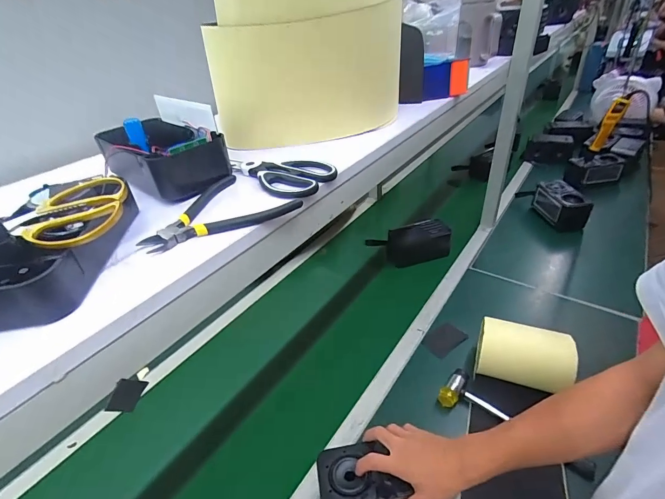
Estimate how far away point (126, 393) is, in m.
0.269
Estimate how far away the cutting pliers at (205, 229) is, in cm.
36.8
